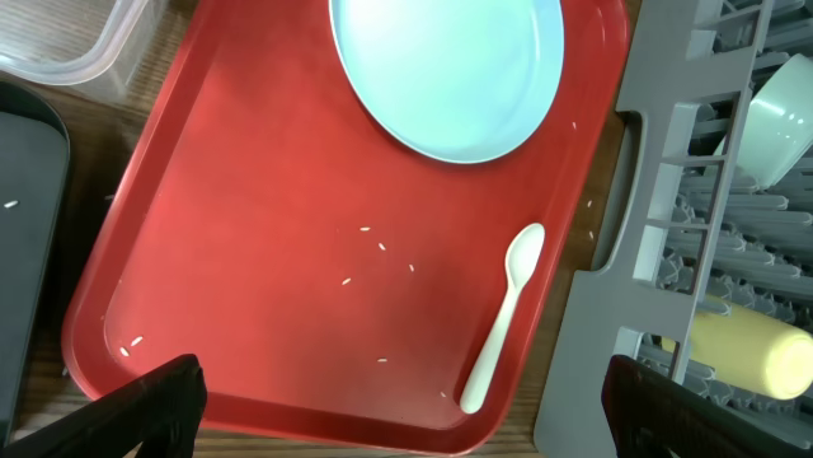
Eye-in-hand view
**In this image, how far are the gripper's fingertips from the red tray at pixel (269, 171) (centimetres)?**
18.7 cm.

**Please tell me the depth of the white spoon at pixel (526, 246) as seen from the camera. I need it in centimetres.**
33.1 cm.

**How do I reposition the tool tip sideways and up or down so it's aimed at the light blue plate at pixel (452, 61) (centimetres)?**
Right 3.3 cm and up 5.1 cm.

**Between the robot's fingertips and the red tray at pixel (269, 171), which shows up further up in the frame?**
The red tray at pixel (269, 171).

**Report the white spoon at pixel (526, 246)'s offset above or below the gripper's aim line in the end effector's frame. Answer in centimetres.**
Down 8.5 cm.

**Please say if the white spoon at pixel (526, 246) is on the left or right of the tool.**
Right.

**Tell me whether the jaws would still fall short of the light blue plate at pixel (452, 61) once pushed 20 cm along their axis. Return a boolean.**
True

